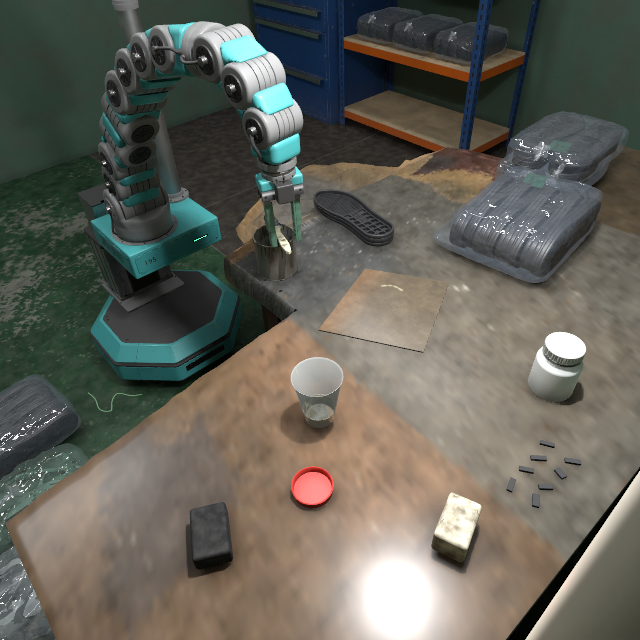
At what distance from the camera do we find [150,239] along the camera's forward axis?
4.684 ft

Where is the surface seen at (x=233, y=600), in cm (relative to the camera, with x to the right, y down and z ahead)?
(-10.9, 35.5, 66.3)

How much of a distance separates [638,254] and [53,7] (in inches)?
110.13

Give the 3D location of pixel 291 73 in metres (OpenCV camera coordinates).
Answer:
(-0.172, -1.491, 3.166)

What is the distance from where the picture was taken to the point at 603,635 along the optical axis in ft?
0.21

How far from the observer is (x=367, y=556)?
27.41 inches

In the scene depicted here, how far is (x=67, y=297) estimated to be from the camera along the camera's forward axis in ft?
6.67

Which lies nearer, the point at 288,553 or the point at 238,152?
the point at 288,553

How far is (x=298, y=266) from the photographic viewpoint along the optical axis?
118.1 cm

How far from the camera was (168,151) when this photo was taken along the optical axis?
149.9 cm

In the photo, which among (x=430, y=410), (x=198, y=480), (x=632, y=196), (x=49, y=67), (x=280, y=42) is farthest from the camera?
(x=280, y=42)

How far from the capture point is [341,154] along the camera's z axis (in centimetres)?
286.4

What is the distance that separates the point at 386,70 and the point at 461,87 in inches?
21.12

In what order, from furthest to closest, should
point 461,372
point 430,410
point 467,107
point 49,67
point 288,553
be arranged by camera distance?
1. point 49,67
2. point 467,107
3. point 461,372
4. point 430,410
5. point 288,553

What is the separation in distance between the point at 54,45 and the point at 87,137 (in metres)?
0.48

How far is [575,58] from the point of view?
238.3 centimetres

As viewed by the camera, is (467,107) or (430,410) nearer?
(430,410)

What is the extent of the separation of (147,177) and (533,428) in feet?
3.51

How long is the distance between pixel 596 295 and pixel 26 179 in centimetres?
283.5

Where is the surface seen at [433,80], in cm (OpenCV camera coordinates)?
(65.3, -137.8, 301.3)

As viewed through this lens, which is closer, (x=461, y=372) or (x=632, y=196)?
(x=461, y=372)

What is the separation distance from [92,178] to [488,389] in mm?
2552

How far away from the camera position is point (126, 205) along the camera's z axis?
1359mm
